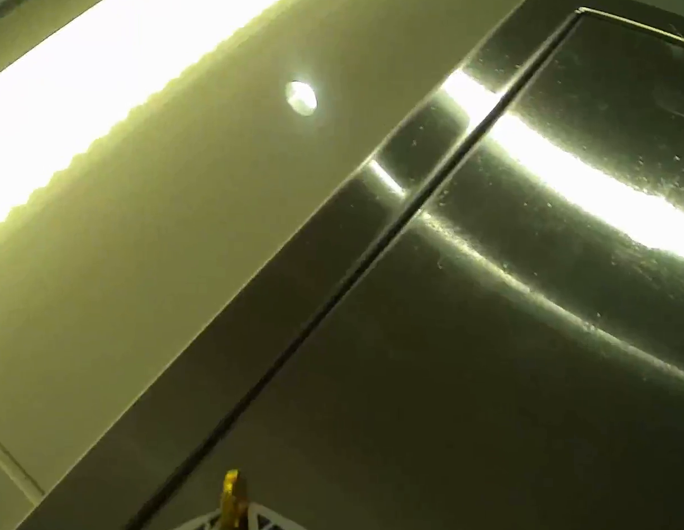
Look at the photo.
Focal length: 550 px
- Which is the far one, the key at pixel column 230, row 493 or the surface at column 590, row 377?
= surface at column 590, row 377
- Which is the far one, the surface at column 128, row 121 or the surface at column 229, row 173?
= surface at column 128, row 121
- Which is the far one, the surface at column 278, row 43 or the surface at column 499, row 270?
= surface at column 278, row 43
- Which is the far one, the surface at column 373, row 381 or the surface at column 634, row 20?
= surface at column 634, row 20
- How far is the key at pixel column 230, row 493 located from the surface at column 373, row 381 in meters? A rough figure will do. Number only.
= 0.05
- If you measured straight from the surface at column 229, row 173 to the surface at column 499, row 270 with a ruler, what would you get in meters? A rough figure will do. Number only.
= 0.10
